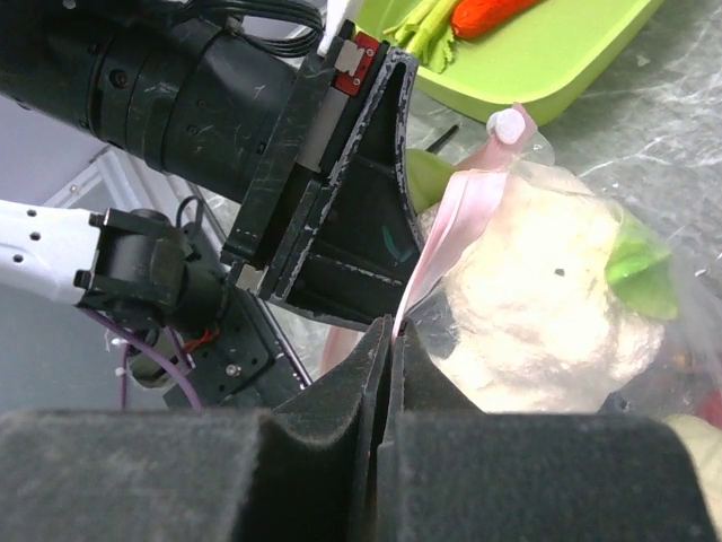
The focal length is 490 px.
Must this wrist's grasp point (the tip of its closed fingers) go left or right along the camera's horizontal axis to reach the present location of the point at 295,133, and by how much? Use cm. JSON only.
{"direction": "left", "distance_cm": 3.1}

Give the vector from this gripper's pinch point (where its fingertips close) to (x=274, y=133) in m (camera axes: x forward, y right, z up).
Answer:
(0.011, -0.038, 0.062)

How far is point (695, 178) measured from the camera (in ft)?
1.26

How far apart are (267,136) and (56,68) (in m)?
0.07

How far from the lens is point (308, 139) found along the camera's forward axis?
0.17 meters

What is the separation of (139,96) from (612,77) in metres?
0.44

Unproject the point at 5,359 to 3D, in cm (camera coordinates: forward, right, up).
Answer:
(60.5, -40.7, -10.2)

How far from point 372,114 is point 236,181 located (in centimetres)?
5.4

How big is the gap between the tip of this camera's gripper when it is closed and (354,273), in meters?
0.05

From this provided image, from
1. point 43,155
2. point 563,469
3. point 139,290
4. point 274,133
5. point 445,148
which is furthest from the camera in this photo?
point 43,155

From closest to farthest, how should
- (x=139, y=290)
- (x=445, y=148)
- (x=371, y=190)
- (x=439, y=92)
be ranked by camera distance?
(x=371, y=190), (x=139, y=290), (x=439, y=92), (x=445, y=148)

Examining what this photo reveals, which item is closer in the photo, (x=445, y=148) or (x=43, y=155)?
(x=445, y=148)

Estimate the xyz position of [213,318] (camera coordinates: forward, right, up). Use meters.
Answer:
(0.494, -0.142, -0.047)

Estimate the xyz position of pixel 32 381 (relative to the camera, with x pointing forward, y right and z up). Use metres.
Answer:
(0.578, -0.361, -0.121)

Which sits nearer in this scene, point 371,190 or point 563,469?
point 563,469

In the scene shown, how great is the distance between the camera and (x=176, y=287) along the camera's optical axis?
0.43 m

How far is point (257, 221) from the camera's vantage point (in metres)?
0.17

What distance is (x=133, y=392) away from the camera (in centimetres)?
52.1

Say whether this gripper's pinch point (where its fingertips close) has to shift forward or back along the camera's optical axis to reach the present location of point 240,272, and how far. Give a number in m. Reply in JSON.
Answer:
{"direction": "forward", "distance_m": 0.020}

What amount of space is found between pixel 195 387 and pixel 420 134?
0.33 metres

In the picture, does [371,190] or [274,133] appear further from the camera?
[371,190]

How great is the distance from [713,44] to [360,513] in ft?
1.77

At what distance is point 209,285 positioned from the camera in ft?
1.60

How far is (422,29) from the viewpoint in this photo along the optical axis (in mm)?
505

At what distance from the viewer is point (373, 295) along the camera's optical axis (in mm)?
197

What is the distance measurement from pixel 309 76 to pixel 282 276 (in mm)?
68

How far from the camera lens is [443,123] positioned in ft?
1.62
